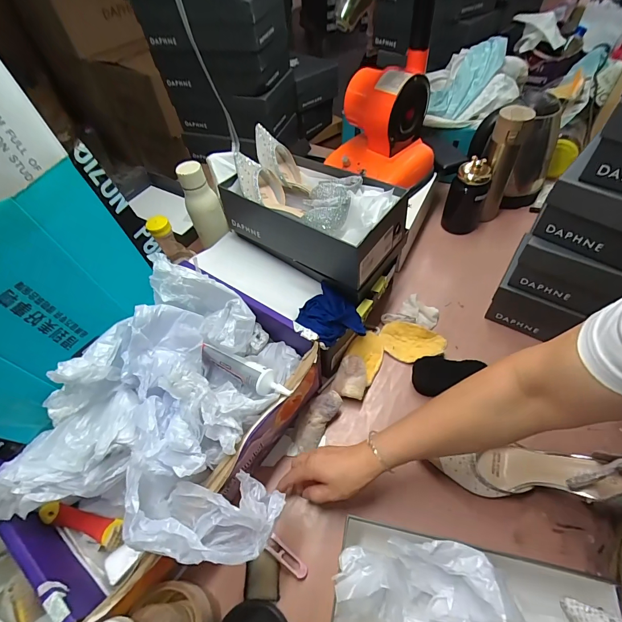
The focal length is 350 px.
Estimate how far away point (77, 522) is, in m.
0.441
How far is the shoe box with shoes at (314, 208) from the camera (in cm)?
61.2
